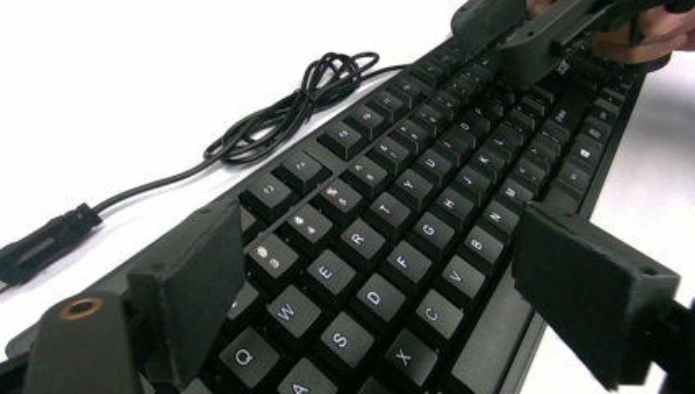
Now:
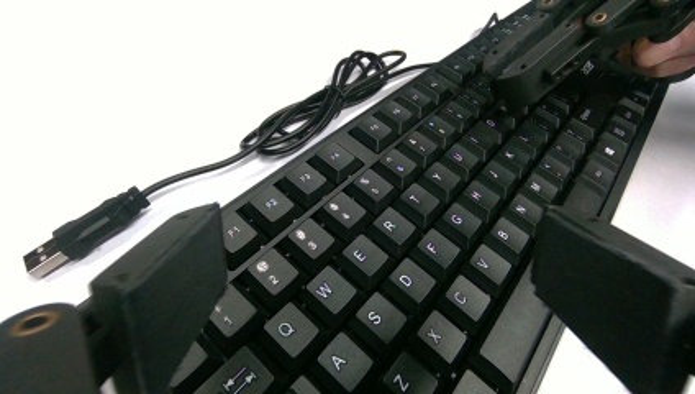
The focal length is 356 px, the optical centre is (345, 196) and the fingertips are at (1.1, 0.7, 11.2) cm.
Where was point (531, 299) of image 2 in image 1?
[506, 311]
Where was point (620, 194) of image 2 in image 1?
[596, 197]
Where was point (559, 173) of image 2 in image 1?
[535, 177]
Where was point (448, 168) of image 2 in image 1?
[420, 175]
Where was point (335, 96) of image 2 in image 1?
[304, 100]
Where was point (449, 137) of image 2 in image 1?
[422, 141]
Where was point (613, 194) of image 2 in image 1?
[589, 197]
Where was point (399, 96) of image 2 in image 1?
[370, 100]
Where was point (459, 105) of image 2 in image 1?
[433, 109]
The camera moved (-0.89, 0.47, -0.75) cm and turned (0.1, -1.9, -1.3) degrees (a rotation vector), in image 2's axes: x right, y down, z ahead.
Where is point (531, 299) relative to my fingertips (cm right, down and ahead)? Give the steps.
In image 1: (506, 311)
Lens distortion: small
Without the rotation = (506, 311) rotated by (-0.1, 1.9, 1.3) degrees = (518, 317)
Parallax in y = 317 − 299 = 18 px
Pixels from centre = 317 − 196 = 121 px
Depth = (focal length × move down − pixels from centre × move ahead) / parallax = (356 × 0.47 − 121 × (-0.75)) / 18 = (167.32 − (-90.75)) / 18 = 258.07 / 18 = 14.3 cm
Right of the camera = (x − centre x) × depth / focal length = (531 − 345) × 14.3 / 356 = 7.5 cm
Down from the camera = (y − centre y) × depth / focal length = (299 − 196) × 14.3 / 356 = 4.1 cm
From the fingertips = (right, down, depth) − fingertips = (7.5, 4.1, 14.3) − (1.1, 0.7, 11.2) = (6.4, 3.4, 3.1) cm
Between the fingers? no
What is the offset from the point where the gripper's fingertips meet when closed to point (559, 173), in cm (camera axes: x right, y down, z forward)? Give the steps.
In image 1: (535, 177)
Lens distortion: small
Without the rotation = (535, 177) rotated by (-0.1, 1.9, 1.3) degrees = (551, 182)
Parallax in y = 182 − 173 = 9 px, too small to triangulate
Depth by eye ≈ 17.8 cm
Right of the camera = (x − centre x) × depth / focal length = (559 − 345) × 17.8 / 356 = 10.7 cm
Down from the camera = (y − centre y) × depth / focal length = (173 − 196) × 17.8 / 356 = -1.2 cm
From the fingertips = (right, down, depth) − fingertips = (10.7, -1.2, 17.8) − (1.1, 0.7, 11.2) = (9.6, -1.9, 6.6) cm
Between the fingers? no
